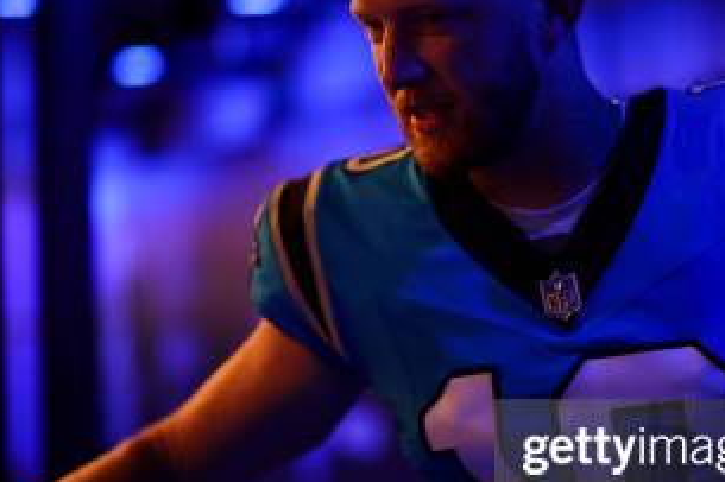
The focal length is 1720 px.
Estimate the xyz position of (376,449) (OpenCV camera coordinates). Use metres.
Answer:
(0.08, 1.14, 9.35)

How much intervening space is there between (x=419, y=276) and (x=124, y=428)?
15053 millimetres

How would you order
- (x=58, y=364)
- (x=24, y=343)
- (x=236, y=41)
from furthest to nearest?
(x=236, y=41)
(x=24, y=343)
(x=58, y=364)

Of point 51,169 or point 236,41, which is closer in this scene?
point 51,169

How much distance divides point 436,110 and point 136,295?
14482mm

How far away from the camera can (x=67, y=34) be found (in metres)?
4.66

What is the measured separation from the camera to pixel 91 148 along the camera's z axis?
14.4 ft

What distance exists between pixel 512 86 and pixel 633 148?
0.15 meters

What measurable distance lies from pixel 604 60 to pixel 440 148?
225 inches

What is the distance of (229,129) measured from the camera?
12057 mm

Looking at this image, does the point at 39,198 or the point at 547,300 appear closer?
the point at 547,300

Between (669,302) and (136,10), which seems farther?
(136,10)

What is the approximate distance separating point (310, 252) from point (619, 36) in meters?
5.53

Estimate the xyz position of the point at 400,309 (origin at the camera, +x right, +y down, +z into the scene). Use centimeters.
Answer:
(3, 6, 155)

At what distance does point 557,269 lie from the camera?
1.49m

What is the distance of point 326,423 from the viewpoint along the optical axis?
5.43 feet

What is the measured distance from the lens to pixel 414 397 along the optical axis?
1546mm

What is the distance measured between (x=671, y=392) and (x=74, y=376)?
113 inches

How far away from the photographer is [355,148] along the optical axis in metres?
9.01

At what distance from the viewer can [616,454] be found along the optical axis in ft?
4.82

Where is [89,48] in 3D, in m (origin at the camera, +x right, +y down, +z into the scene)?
(-0.74, -0.52, 4.67)

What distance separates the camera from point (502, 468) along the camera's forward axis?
4.84 ft

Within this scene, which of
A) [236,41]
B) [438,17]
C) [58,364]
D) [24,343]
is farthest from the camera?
[236,41]
